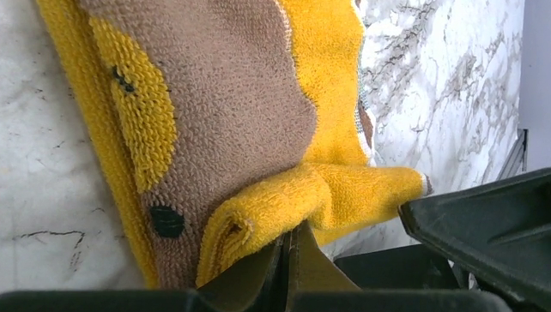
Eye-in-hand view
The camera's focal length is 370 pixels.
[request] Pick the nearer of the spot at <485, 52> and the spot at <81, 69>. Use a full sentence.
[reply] Of the two, the spot at <485, 52> and the spot at <81, 69>, the one nearest the camera is the spot at <81, 69>.
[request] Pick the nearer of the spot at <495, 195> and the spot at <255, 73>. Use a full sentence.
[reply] Of the two, the spot at <495, 195> and the spot at <255, 73>, the one nearest the camera is the spot at <255, 73>.
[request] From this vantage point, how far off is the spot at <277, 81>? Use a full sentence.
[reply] From where the picture was taken, the spot at <277, 81> is about 5.2 inches away.
